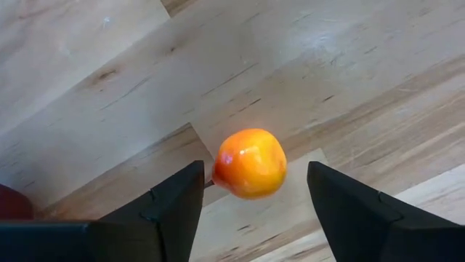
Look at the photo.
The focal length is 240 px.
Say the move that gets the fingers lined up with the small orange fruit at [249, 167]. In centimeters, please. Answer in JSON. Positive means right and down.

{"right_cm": -0.3, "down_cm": -0.7}

